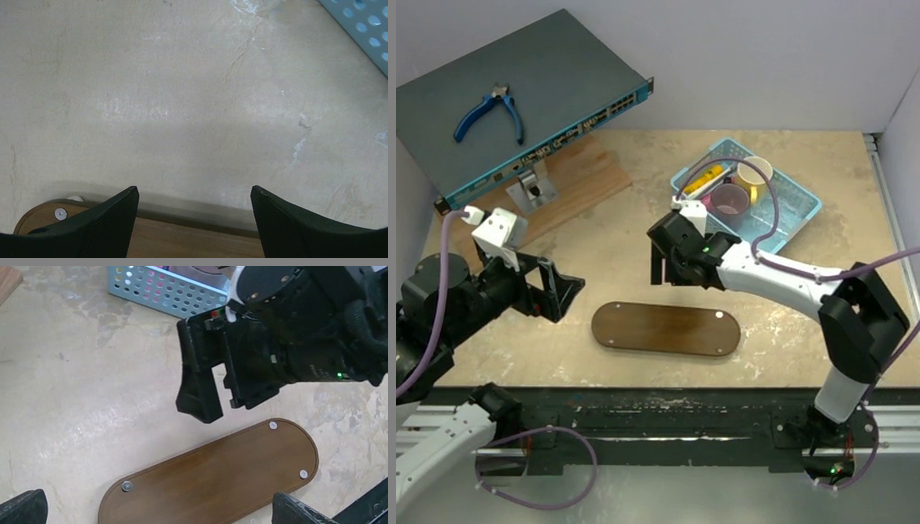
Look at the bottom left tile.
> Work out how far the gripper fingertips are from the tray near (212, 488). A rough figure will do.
32 centimeters.
